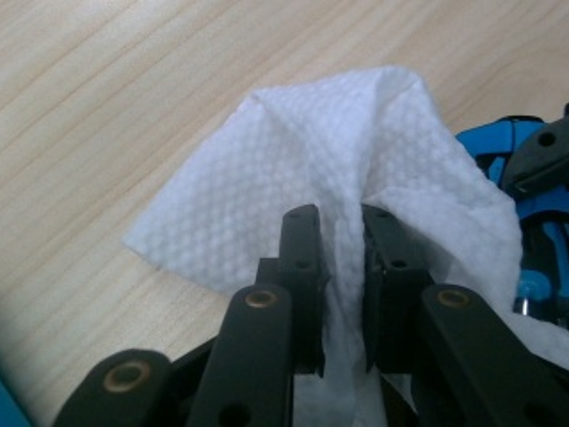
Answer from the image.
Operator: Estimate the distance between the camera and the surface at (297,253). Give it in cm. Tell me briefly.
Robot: Around 7.4 centimeters.
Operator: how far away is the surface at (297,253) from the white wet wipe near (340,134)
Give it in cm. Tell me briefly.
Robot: Straight line: 3.1 centimeters.
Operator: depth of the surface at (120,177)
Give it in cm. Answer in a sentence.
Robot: That's 12.2 centimeters.
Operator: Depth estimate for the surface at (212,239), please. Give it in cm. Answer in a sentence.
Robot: That's 9.7 centimeters.
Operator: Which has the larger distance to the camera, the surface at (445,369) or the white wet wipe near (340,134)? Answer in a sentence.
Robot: My answer is the white wet wipe near (340,134).
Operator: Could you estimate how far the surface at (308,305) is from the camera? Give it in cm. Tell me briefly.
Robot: Roughly 7.0 centimeters.
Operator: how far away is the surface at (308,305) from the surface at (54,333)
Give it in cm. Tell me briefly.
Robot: About 8.3 centimeters apart.
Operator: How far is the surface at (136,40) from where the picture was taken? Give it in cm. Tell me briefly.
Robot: About 13.4 centimeters.
